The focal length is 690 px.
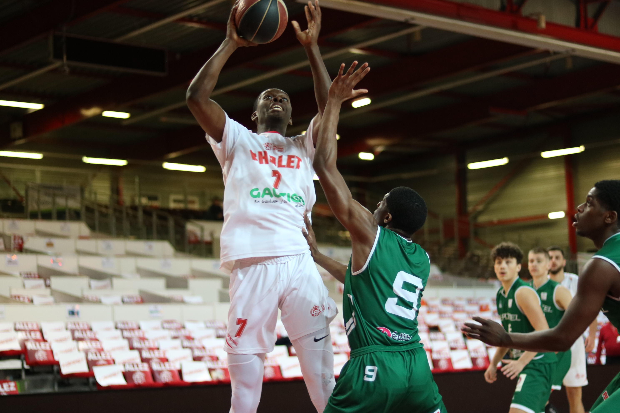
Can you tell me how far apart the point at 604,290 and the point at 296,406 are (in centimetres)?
523

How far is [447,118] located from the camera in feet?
65.6

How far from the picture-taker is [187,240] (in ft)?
52.9

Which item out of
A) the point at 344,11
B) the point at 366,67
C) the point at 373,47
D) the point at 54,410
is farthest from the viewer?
the point at 373,47

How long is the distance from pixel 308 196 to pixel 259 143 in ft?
1.35

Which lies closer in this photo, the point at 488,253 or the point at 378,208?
the point at 378,208

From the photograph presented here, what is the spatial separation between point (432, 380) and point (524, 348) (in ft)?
1.72

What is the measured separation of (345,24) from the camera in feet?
41.0

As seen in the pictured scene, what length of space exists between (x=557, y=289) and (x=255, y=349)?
12.6 ft

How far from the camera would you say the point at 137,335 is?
870cm

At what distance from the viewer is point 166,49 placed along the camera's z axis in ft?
46.4

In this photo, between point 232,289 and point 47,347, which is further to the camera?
point 47,347

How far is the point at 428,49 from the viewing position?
612 inches

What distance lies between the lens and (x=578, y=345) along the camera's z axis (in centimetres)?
750

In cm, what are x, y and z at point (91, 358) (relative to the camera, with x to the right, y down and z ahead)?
(-235, 164, 747)

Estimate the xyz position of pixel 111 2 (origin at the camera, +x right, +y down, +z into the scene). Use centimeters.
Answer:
(-323, -333, 1131)

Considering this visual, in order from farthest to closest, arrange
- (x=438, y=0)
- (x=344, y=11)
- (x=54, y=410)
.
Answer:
1. (x=344, y=11)
2. (x=438, y=0)
3. (x=54, y=410)

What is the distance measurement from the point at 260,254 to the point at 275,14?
1.33m

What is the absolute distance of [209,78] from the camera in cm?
356

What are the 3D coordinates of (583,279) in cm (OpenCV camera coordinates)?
(118, 32, 300)

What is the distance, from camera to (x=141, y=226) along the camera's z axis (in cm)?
1612

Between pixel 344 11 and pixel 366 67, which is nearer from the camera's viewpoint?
pixel 366 67

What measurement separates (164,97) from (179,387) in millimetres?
12727
